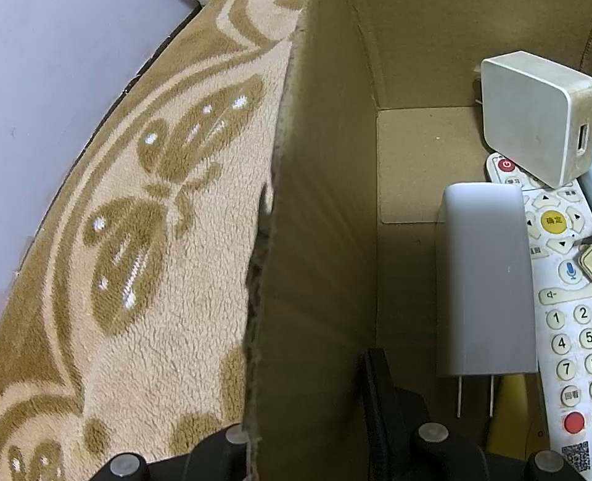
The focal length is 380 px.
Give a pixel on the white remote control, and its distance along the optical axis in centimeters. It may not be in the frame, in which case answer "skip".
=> (585, 328), 10.3 centimeters
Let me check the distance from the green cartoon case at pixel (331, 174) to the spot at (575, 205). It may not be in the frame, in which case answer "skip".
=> skip
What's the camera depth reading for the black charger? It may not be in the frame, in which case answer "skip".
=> skip
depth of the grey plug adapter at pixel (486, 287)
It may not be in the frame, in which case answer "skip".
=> 10.3 centimeters
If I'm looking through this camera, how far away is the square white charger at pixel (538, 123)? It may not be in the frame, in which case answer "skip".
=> 12.0 centimeters
